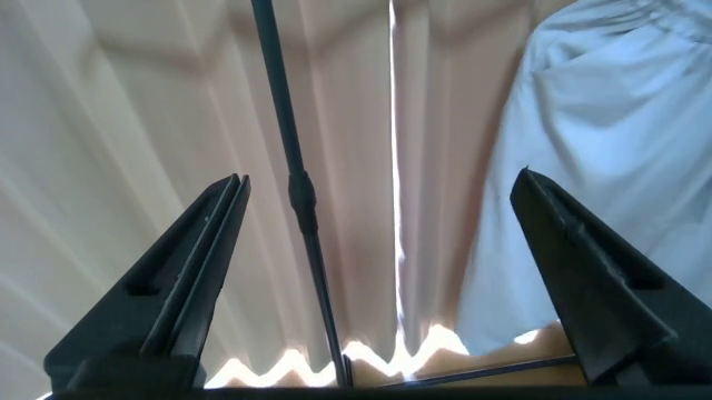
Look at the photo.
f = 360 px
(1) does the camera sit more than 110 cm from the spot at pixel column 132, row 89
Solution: no
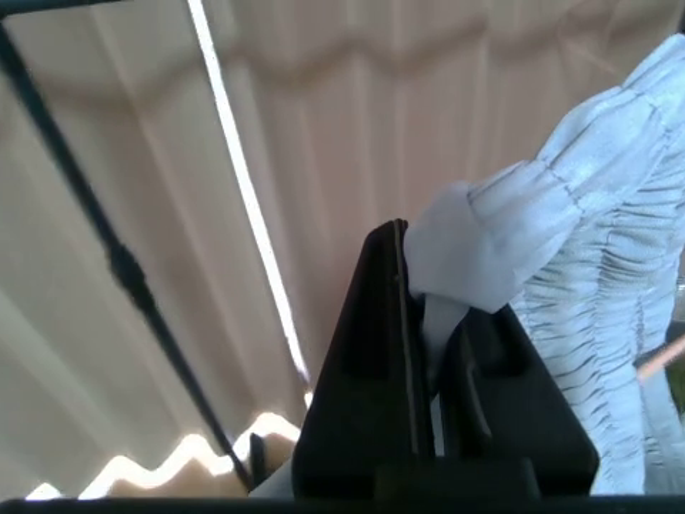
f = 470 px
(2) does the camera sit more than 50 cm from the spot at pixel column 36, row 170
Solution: yes
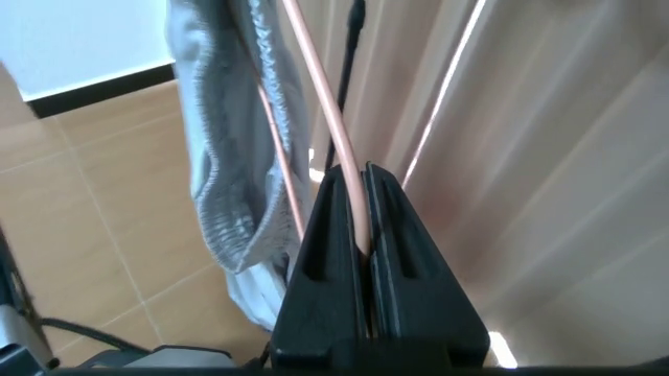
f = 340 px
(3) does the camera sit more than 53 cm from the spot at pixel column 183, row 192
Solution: yes
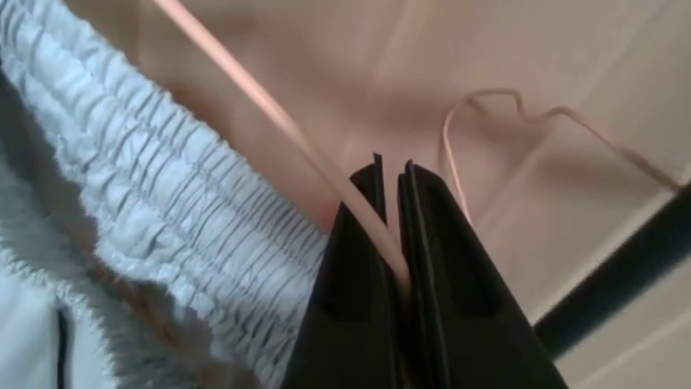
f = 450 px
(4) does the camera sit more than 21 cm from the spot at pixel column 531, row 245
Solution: yes
